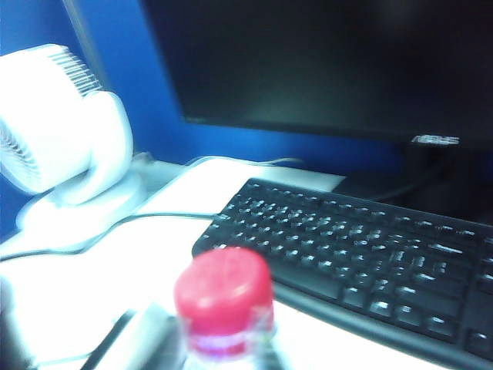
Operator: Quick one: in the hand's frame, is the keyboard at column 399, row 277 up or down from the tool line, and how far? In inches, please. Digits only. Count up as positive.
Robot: -6.5
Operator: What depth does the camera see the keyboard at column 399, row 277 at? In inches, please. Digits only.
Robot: 13.0
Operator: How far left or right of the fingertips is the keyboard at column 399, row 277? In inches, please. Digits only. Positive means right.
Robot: 5.7
